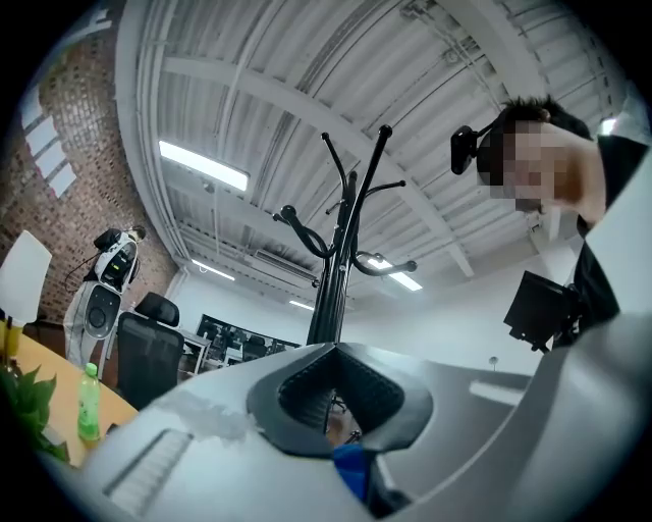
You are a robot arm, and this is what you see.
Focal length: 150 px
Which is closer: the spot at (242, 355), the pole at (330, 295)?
pole at (330, 295)
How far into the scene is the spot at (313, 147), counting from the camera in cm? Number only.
142
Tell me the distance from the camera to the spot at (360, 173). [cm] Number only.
162
